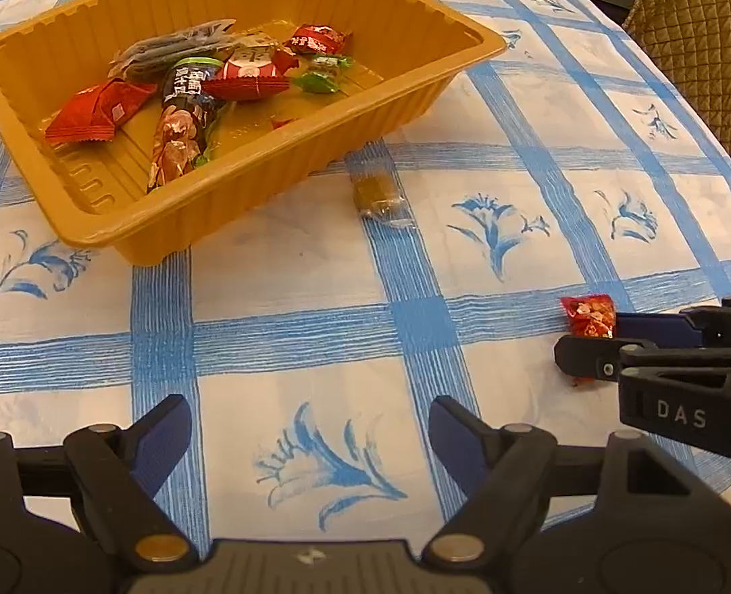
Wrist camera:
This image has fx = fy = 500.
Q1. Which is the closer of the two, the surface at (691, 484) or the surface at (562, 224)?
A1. It looks like the surface at (691, 484) is nearer.

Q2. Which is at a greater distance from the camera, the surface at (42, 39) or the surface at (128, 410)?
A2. I think the surface at (42, 39).

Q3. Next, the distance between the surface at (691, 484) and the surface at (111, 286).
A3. Best guess: 0.232 m.

